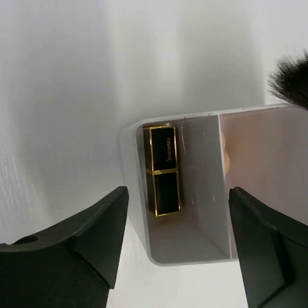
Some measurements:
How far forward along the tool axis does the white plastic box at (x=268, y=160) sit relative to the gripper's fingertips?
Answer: 0.038 m from the fingertips.
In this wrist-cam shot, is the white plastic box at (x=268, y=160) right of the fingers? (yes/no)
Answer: Yes.
